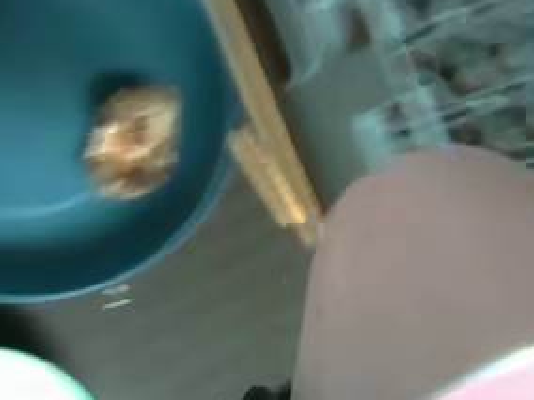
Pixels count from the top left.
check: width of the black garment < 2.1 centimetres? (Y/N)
Can't see any black garment.
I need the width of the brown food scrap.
4.6 centimetres.
